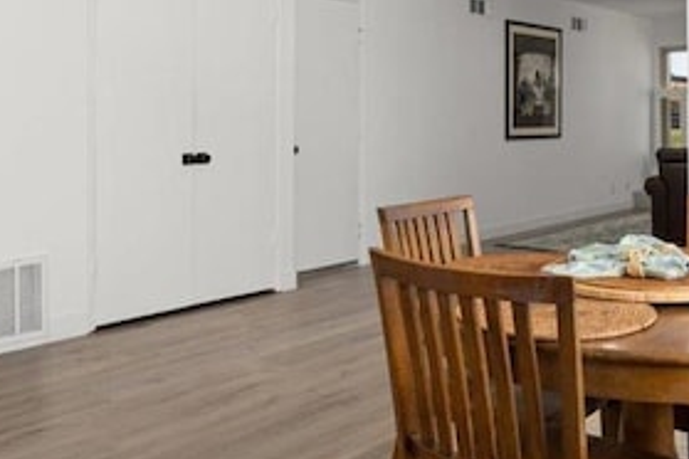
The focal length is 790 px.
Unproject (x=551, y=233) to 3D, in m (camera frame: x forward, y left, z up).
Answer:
(7.81, -2.09, -0.03)

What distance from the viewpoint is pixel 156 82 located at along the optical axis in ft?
15.7

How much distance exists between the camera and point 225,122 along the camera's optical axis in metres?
5.14

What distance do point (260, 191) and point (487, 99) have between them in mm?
3044

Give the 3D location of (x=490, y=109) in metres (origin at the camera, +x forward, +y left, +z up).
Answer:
(7.55, -1.43, 1.17)

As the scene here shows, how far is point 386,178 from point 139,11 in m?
2.65

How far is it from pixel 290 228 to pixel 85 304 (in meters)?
1.49

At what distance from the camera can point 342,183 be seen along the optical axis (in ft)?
20.7

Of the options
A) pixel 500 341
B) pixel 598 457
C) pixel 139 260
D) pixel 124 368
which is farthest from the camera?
pixel 139 260

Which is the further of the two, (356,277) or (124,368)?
(356,277)

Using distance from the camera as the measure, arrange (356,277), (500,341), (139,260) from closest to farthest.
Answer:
(500,341), (139,260), (356,277)

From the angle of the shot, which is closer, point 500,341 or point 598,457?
point 500,341

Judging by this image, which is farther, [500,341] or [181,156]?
[181,156]

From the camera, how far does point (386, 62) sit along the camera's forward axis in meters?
6.51

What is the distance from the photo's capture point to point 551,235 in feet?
25.0

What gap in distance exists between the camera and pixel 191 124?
16.4ft

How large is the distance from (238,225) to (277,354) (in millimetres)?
1366

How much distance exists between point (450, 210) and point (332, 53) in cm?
371

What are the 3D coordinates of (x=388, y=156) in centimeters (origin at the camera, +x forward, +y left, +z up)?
(664, -39, 62)

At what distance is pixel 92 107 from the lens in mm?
4554

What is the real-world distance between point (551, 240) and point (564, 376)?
6238 millimetres

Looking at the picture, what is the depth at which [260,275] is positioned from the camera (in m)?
5.50

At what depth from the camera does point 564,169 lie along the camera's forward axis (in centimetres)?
855
